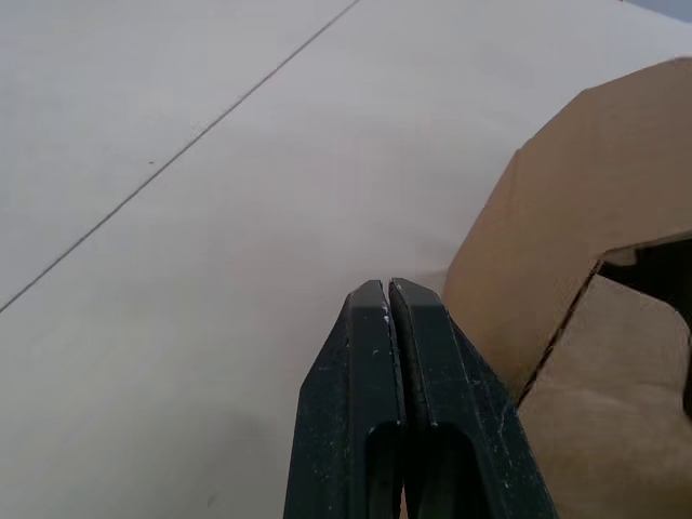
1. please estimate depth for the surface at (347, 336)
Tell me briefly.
The surface at (347, 336) sits about 7.2 centimeters away.
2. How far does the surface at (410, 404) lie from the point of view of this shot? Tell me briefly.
Looks like 6.2 centimeters.
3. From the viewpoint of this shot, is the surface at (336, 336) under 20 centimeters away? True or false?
True.
